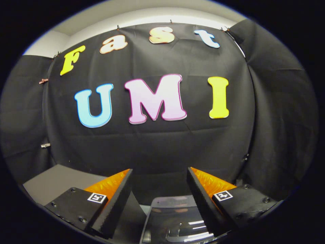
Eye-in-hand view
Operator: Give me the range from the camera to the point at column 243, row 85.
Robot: 638mm.
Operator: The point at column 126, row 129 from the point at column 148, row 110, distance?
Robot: 205mm.
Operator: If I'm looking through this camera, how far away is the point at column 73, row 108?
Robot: 680mm.
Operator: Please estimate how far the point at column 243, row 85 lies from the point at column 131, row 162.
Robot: 1075mm.
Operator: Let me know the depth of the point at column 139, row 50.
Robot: 626mm.
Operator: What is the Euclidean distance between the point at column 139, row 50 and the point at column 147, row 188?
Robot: 1222mm.
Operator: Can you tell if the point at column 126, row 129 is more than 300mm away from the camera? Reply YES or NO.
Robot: YES.
